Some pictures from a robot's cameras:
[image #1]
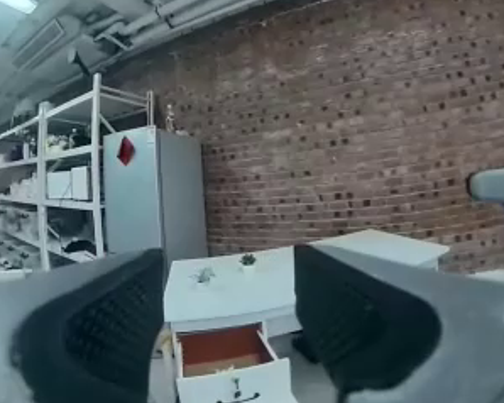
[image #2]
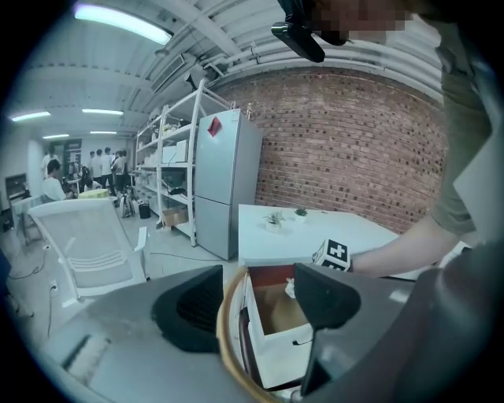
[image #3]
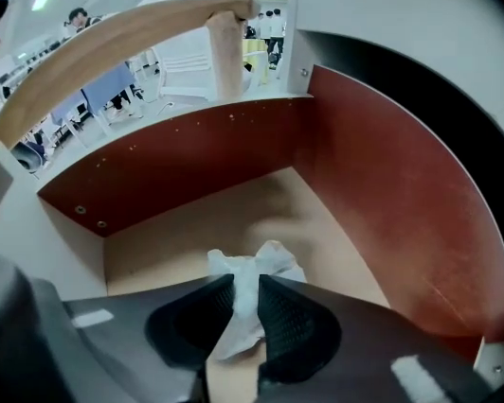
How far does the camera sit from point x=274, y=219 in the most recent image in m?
Approximately 0.15 m.
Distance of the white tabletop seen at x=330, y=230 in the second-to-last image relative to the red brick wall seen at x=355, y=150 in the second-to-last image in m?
Approximately 0.97 m.
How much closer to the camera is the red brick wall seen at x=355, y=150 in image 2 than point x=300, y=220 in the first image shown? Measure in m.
0.82 m.
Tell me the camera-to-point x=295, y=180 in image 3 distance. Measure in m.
Approximately 0.18 m.
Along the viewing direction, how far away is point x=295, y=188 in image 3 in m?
Approximately 0.17 m.
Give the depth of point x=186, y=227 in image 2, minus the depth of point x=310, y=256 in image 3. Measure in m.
1.29 m.
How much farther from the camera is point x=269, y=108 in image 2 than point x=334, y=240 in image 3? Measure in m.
1.08 m.
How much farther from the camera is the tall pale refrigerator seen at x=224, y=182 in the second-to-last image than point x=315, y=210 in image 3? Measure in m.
0.84 m.
